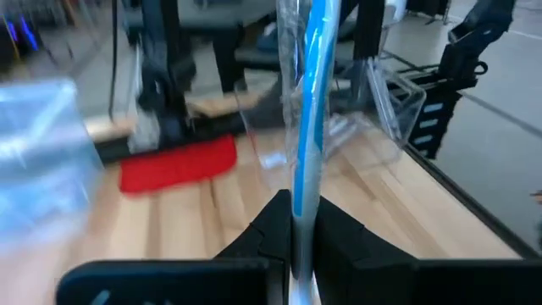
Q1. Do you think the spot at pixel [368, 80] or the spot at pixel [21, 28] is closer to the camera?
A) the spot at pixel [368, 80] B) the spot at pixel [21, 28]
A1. A

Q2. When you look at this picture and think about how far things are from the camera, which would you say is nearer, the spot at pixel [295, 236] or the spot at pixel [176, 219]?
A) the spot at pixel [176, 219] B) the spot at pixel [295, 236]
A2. B

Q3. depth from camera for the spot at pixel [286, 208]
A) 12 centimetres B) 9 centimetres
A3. B

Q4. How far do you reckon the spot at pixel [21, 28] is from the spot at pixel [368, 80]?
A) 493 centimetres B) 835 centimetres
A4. A

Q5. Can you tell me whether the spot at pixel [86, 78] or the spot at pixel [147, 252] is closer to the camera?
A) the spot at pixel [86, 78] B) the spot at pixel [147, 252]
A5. B

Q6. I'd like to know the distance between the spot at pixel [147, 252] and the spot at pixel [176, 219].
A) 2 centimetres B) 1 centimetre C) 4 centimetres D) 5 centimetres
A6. D

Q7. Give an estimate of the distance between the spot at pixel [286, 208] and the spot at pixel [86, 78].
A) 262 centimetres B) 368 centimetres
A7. B

